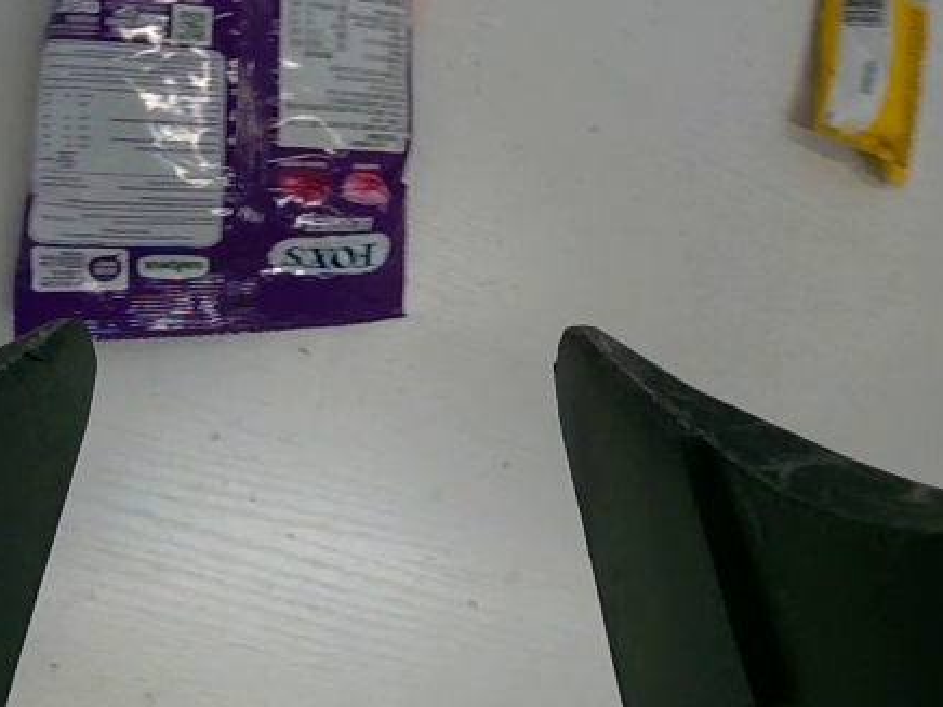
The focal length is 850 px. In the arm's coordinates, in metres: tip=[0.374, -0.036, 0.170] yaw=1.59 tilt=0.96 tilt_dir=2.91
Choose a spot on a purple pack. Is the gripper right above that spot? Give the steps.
Purple pack: pixel (219, 70)
Spot straight below the gripper: (200, 311)
Gap right in the image: about 0.002 m
Gap up in the image: about 0.075 m
Image right, in the arm's axes = (cos(yaw), sin(yaw)) = (cos(1.59), sin(1.59)) = (-0.019, 1.000)
Image up, in the arm's axes = (-sin(yaw), cos(yaw)) = (-1.000, -0.019)
Move = gap right * image right + gap up * image up = 0.002 * (-0.019, 1.000) + 0.075 * (-1.000, -0.019) = (-0.075, 0.001) m
Target = tip + move = (0.374, -0.036) + (-0.075, 0.001) = (0.299, -0.035) m
Length of the move = sqrt((-0.075)^2 + 0.001^2) = 0.075 m
Lined up (within 0.02 m)? 0.075 >= 0.02, so no
